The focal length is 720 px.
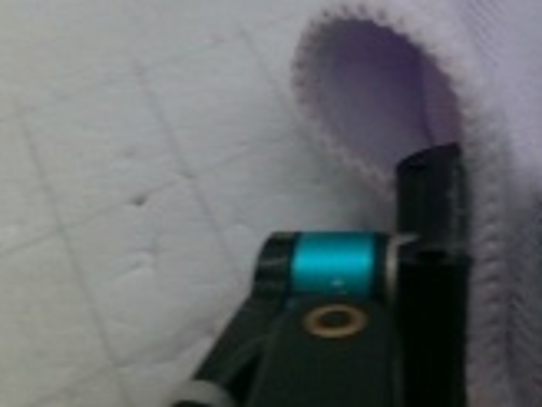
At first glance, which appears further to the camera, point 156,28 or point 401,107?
point 156,28

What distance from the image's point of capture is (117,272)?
0.376 ft

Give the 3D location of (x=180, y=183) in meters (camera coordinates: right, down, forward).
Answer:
(-0.014, -0.003, 0.121)

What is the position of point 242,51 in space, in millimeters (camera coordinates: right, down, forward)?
(-4, -28, 134)

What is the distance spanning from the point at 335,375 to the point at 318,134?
4.6 cm

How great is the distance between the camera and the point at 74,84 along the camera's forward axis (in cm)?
13.3

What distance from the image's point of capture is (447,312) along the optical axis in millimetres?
74

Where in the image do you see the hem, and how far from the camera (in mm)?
(500, 276), 82 mm

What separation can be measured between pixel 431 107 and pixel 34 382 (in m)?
0.066

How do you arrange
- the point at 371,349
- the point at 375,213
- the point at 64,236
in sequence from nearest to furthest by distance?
the point at 371,349, the point at 375,213, the point at 64,236

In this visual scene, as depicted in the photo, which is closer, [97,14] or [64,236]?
[64,236]

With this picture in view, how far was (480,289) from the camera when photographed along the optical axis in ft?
0.271

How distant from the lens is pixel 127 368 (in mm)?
107

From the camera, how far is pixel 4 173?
0.125m

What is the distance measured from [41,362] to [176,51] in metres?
0.057

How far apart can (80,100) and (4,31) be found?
22 millimetres

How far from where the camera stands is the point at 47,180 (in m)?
0.124

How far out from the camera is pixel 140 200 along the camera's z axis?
121 millimetres
